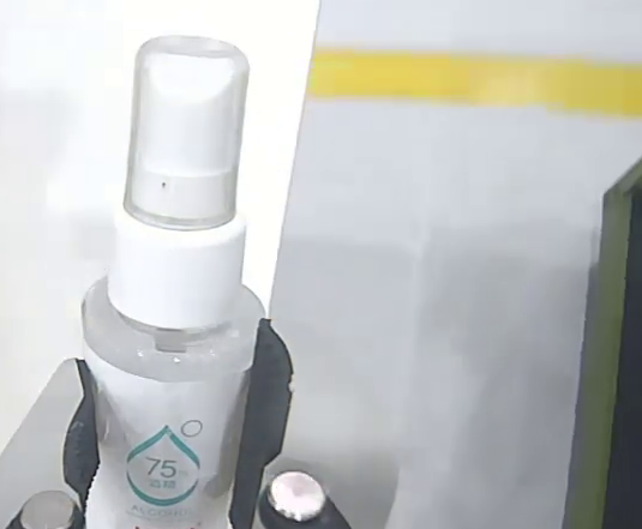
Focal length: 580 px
Give me the range from the camera to the surface at (419,478). Roughly is fine.
895 mm
How distant is the surface at (419,478) from the surface at (432,504)? Roughly is fine.
44 mm
Quick one: depth of the surface at (99,71)? Roughly is fine.
410 mm
Say the depth of the surface at (457,104). Roughly is fine.
1101 mm
